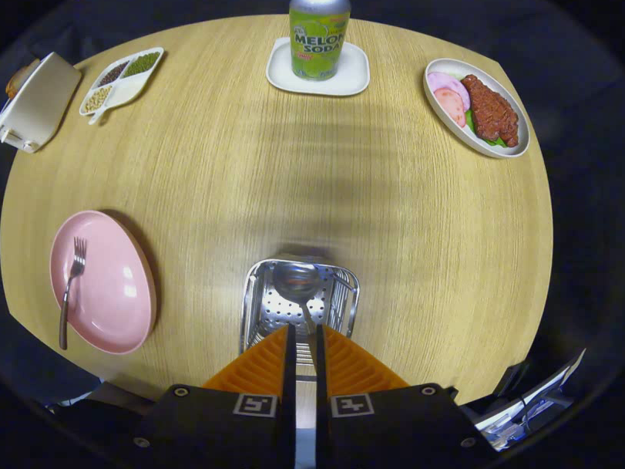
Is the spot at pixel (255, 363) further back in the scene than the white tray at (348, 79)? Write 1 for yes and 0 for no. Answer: 0
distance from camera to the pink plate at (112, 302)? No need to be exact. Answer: 23 centimeters
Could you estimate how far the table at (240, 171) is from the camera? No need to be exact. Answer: 26 centimeters
